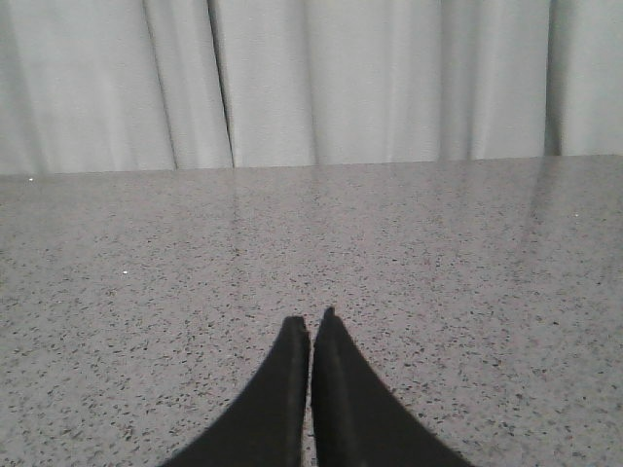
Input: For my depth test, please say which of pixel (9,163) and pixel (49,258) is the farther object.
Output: Ranking pixel (9,163) and pixel (49,258) by depth, the farther comes out as pixel (9,163).
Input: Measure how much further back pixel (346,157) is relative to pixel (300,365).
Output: Measured from the camera, pixel (346,157) sits behind pixel (300,365) by 21.1 inches.
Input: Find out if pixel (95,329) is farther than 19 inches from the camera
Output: no
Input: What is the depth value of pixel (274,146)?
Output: The estimated depth of pixel (274,146) from the camera is 23.5 inches.
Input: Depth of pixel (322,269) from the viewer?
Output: The camera sees pixel (322,269) at a depth of 13.8 inches.
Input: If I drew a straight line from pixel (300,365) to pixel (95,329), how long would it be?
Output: The distance of pixel (300,365) from pixel (95,329) is about 9.5 inches.
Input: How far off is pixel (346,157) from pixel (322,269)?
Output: Pixel (346,157) lies at a distance from pixel (322,269) of about 11.8 inches.
